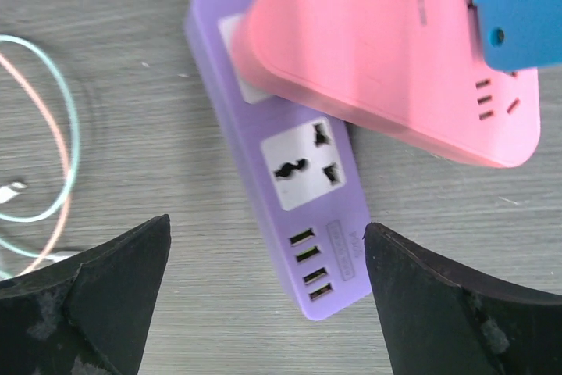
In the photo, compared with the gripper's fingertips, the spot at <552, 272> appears lower.
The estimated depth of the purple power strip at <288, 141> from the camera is 15 cm.
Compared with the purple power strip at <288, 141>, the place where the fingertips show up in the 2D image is lower.
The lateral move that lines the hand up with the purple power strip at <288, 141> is 1 cm right.
